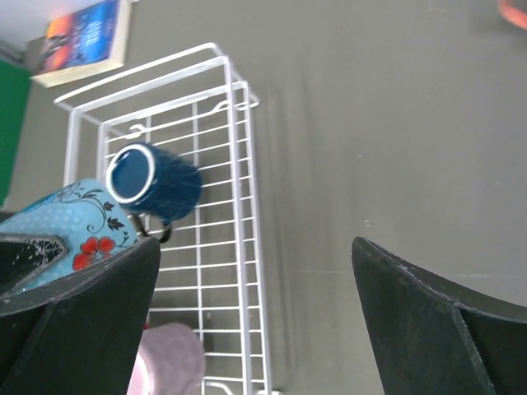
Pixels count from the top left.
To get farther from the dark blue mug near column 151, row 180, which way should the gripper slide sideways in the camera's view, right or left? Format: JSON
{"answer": "right"}
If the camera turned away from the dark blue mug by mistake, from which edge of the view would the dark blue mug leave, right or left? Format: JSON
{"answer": "left"}
